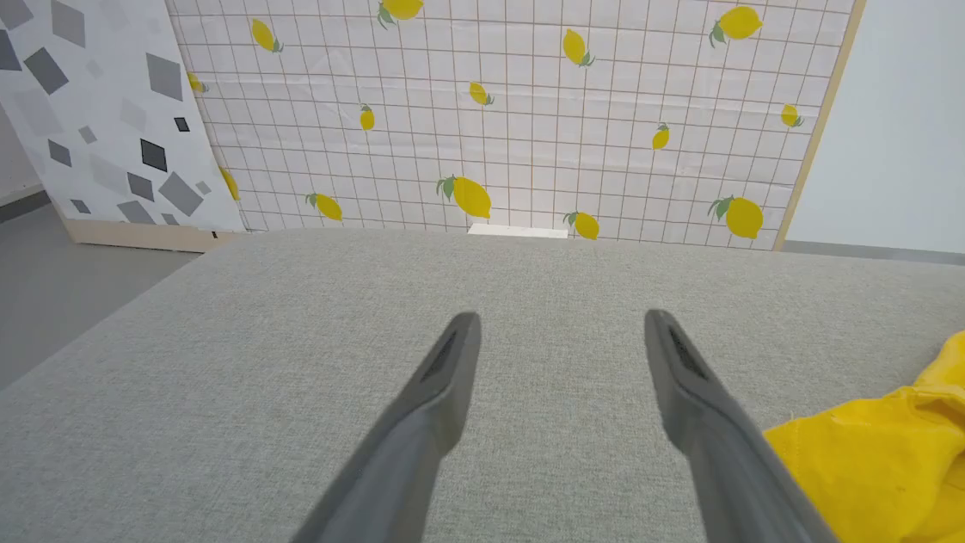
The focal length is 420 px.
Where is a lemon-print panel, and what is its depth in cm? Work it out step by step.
Location: (514, 112)
Endpoints: (205, 125), (823, 125)
Size in the image = 823 − 205 = 618 px
Physical size ≈ 125.4 cm
Depth = focal length × physical size / size in the image = 420 × 125.4 / 618 = 85.2 cm
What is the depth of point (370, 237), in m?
0.421
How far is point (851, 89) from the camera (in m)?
0.881
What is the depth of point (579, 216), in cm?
92.0
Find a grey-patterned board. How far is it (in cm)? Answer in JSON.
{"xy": [94, 112], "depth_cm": 86.5}
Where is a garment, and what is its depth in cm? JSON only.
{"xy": [927, 483], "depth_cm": 15.9}
